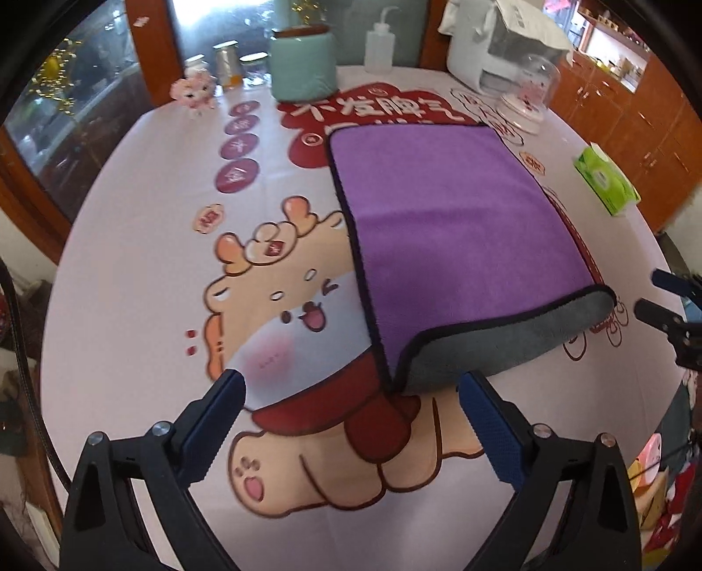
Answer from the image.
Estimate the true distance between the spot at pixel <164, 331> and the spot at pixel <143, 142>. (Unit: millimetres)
411

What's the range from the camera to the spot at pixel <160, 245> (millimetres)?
229

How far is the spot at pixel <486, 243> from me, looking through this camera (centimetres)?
23.7

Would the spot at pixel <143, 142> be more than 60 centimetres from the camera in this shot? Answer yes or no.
no

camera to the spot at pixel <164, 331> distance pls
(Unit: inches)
7.6

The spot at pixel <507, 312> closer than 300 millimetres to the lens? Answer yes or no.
yes

